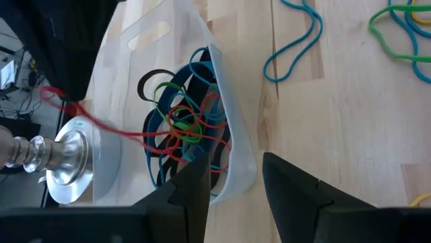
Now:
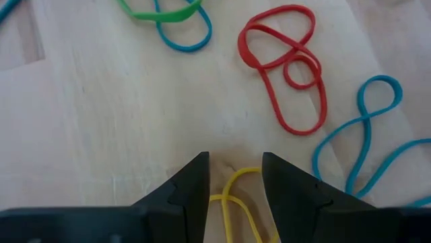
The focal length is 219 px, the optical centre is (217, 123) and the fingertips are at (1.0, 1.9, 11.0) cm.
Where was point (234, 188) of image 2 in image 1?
out of view
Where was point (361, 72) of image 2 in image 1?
out of view
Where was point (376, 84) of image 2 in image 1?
out of view
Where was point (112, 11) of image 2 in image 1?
[375, 51]
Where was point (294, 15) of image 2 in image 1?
out of view
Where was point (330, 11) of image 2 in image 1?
out of view
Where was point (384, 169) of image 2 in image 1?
out of view
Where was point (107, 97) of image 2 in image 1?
[363, 107]
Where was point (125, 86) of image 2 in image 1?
[378, 102]
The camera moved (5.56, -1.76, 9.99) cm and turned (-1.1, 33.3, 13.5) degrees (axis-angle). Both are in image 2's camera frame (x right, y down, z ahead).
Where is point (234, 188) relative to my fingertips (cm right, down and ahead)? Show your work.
Match in image 1: out of view, so can't triangulate
Depth by eye ~ 11.0 cm
Right of the camera = (x - centre x) * depth / focal length = (234 - 217) * 11.0 / 219 = 0.9 cm
Down from the camera = (y - centre y) * depth / focal length = (188 - 123) * 11.0 / 219 = 3.3 cm
Offset = (right, down, depth) - fingertips = (0.9, 3.3, 11.0) - (1.0, 1.9, 11.0) = (-0.1, 1.4, 0.0) cm
Between the fingers? maybe
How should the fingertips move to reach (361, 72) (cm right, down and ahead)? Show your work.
Match in image 1: out of view, so can't triangulate
Depth by eye ~ 12.3 cm
Right of the camera = (x - centre x) * depth / focal length = (361 - 217) * 12.3 / 219 = 8.1 cm
Down from the camera = (y - centre y) * depth / focal length = (72 - 123) * 12.3 / 219 = -2.9 cm
Offset = (right, down, depth) - fingertips = (8.1, -2.9, 12.3) - (1.0, 1.9, 11.0) = (7.1, -4.8, 1.3) cm
Between the fingers? no
